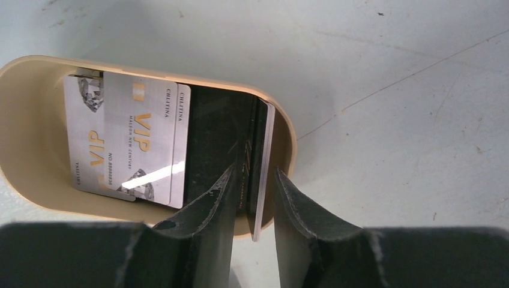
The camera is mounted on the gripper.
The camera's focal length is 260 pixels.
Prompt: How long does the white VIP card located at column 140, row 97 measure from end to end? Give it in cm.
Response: 8.3cm.

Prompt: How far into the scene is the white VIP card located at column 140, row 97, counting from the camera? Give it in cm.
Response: 16.4cm.

